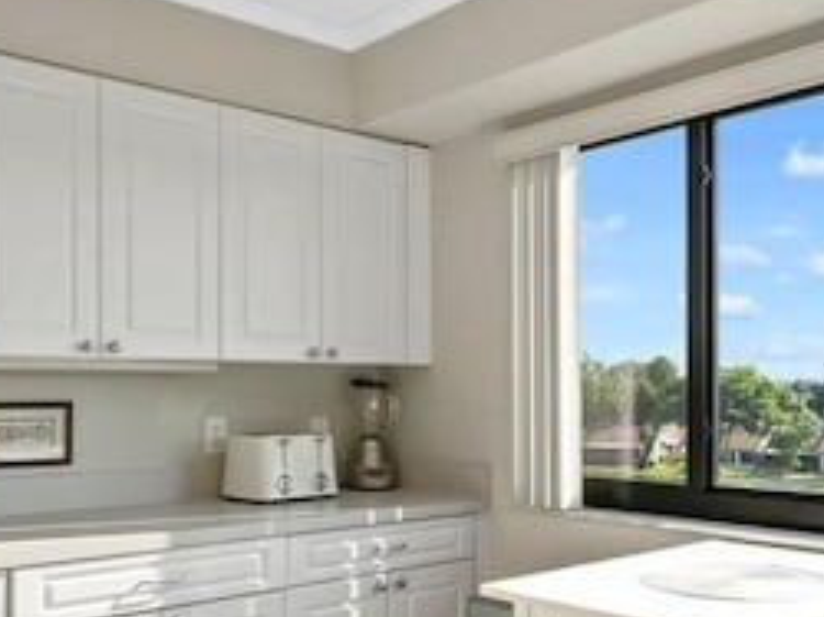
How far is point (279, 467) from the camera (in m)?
3.178
